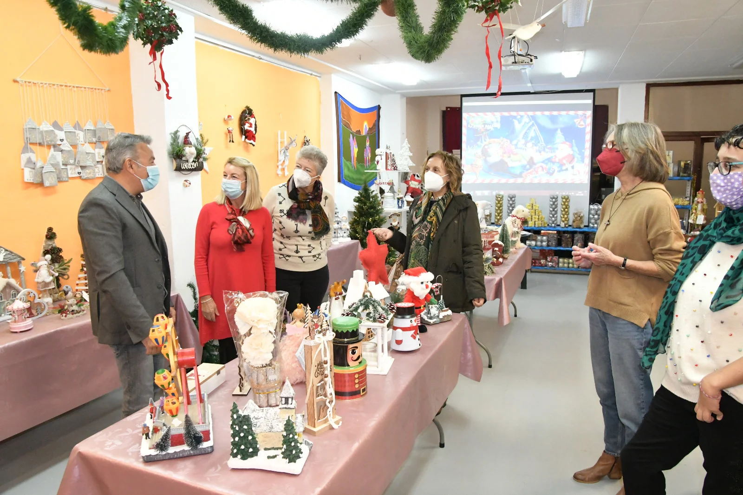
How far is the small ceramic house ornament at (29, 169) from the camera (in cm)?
310.7
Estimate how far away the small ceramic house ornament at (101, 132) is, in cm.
351.8
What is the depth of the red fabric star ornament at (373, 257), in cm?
220.1
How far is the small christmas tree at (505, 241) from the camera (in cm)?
460.9
